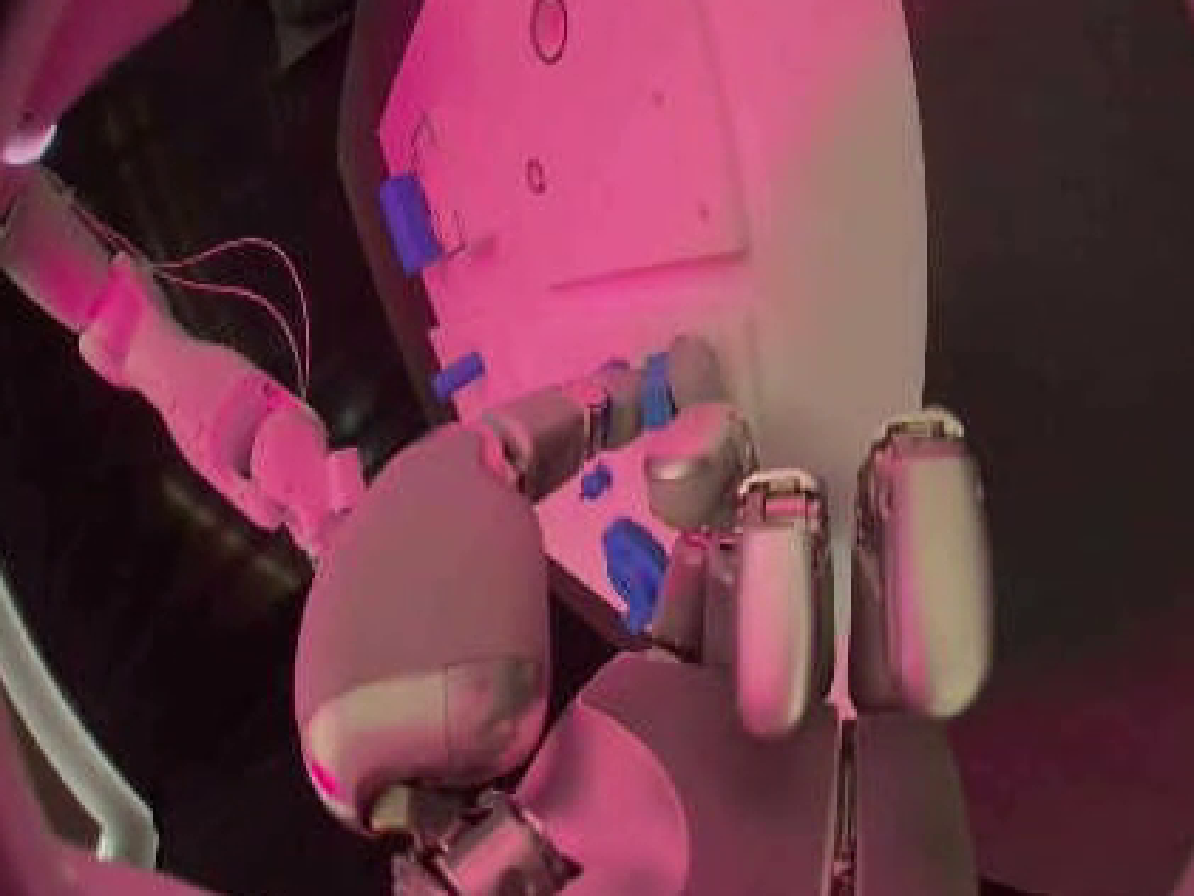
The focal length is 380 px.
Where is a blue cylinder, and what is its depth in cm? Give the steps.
Location: (409, 219)
Opposite edges: (394, 177), (425, 269)
Size in pixels = √((425 - 394)² + (269 - 177)²) = 97 px
Actual size ≈ 6.4 cm
Distance from the camera = focal length × actual size / size in pixels = 380 × 6.4 / 97 = 25.1 cm
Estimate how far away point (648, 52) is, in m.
0.092
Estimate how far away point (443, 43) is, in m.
0.156
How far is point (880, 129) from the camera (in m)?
0.070
